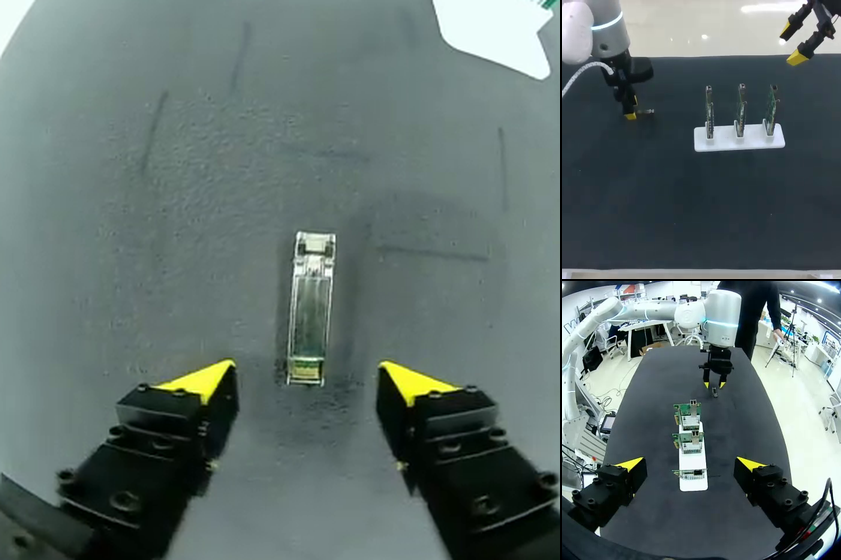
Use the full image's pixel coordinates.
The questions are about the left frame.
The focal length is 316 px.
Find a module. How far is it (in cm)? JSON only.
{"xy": [310, 306], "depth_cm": 11.8}
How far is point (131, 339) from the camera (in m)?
0.11
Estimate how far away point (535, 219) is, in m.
0.13
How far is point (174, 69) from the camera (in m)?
0.12
